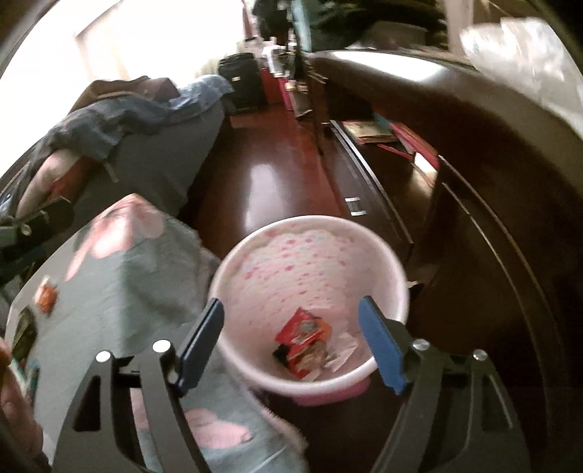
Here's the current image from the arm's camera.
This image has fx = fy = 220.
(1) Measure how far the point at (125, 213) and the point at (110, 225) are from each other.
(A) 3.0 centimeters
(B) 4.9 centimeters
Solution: (A)
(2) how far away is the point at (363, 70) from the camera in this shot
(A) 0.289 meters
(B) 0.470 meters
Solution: (A)
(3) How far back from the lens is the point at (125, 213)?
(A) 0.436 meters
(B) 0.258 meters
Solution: (B)
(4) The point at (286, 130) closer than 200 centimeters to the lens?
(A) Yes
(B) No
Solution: (A)
